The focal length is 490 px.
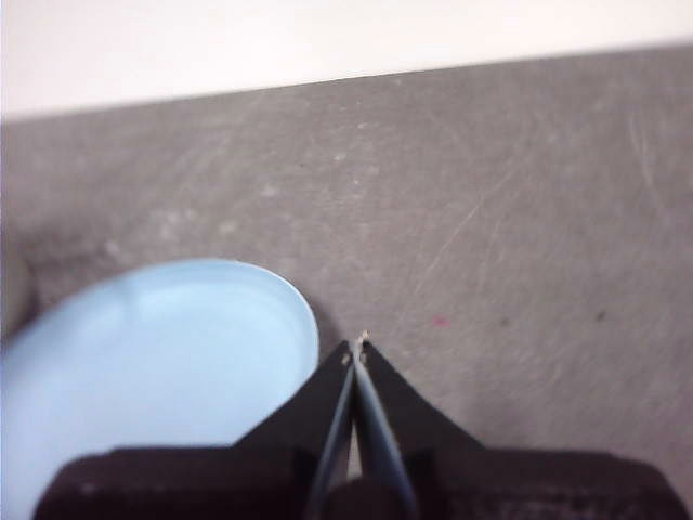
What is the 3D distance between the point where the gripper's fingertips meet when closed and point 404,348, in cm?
15.6

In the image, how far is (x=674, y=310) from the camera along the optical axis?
27.7 cm

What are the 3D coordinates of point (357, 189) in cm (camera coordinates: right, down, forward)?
(0.2, -6.4, 44.9)

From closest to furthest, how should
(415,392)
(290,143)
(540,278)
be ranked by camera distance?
(415,392) < (540,278) < (290,143)

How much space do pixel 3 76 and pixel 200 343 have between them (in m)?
0.757

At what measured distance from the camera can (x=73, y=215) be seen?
0.492 metres

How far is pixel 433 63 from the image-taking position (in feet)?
2.354

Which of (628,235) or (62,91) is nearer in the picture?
(628,235)

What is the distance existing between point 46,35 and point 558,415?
34.15 inches

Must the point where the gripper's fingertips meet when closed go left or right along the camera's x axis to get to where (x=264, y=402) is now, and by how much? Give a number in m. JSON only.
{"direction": "left", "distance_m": 0.049}

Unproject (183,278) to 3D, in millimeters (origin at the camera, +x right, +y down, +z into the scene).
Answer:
(-120, 14, 343)

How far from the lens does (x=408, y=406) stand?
9.2 centimetres

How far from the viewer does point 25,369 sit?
0.297 meters

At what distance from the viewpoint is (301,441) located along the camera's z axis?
0.079 meters

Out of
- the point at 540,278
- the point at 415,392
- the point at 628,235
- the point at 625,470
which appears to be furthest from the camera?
the point at 628,235

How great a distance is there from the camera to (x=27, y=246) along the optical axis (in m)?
0.452

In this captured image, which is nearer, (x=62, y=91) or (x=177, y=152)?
(x=177, y=152)

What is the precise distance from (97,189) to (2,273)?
24.6 centimetres

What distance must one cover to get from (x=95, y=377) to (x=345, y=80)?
1.843ft

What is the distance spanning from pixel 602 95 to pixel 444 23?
0.839 feet

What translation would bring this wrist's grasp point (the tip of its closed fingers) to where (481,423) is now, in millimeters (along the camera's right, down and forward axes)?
(62, 55, 106)

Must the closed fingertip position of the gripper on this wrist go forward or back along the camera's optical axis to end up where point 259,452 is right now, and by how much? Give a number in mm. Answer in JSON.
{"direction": "back", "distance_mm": 77}

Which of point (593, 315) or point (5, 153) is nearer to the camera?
point (593, 315)

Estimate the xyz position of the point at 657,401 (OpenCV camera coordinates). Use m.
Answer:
(0.145, 0.068, 0.234)

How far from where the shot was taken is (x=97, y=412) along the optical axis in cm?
27.9

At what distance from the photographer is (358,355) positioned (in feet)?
0.385

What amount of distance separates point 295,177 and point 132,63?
0.451 metres
